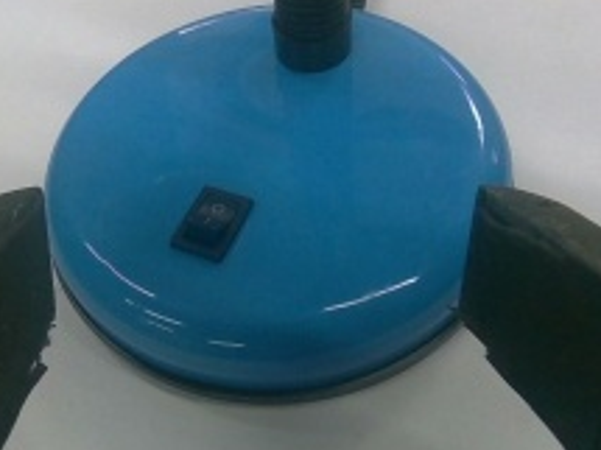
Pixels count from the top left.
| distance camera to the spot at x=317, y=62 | 194 millimetres |
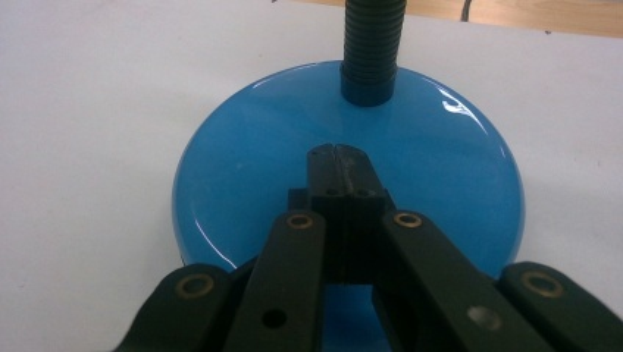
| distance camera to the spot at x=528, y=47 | 209 millimetres |
